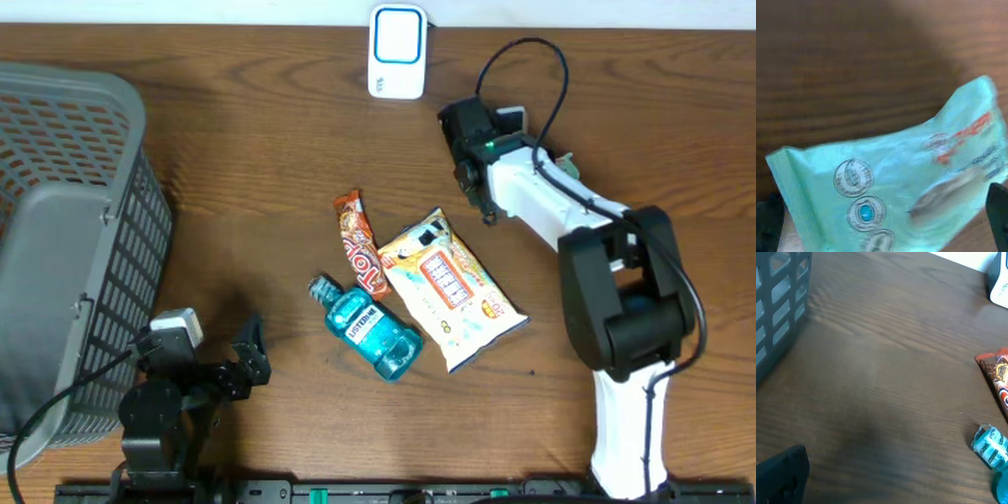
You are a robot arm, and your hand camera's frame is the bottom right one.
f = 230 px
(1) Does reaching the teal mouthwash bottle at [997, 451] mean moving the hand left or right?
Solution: Right
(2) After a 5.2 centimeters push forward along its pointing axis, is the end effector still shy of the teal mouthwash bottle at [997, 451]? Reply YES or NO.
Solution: YES
